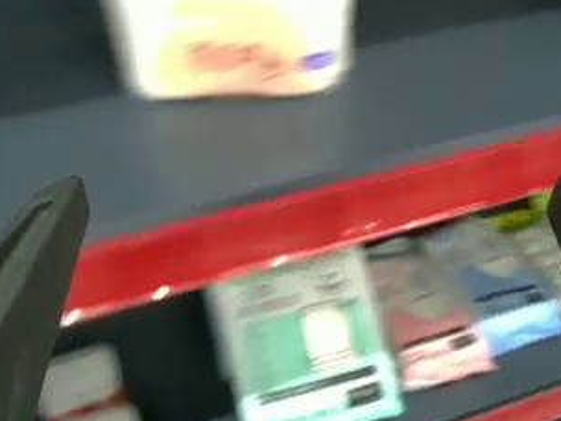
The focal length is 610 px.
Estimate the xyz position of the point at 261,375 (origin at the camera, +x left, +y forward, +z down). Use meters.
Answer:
(0.022, 0.670, 0.183)

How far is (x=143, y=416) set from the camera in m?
0.699

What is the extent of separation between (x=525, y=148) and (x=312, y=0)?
16.4cm

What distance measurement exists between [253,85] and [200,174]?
8.9 cm

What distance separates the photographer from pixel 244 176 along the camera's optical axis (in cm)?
37.1

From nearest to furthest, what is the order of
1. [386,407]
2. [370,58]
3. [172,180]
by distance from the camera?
1. [172,180]
2. [370,58]
3. [386,407]

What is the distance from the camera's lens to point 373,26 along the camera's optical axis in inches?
19.96

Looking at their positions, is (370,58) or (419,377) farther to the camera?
(419,377)

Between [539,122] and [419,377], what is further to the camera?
[419,377]

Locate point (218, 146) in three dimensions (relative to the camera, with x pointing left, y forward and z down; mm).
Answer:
(41, 398, -41)

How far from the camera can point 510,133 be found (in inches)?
15.20

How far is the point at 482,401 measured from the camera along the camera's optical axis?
28.60 inches

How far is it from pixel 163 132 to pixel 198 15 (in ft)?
0.264

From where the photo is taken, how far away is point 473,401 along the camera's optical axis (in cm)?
72.6

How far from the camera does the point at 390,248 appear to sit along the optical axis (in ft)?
2.874

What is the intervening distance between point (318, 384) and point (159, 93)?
38.9 cm

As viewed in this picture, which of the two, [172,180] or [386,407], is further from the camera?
[386,407]

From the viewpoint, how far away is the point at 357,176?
369 millimetres

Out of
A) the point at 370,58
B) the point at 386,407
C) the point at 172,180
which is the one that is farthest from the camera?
the point at 386,407

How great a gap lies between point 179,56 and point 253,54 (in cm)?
5.2

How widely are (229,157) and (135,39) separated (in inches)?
4.34

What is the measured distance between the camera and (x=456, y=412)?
2.349 feet

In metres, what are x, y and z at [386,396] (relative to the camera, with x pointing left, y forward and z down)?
(-0.121, 0.696, 0.213)
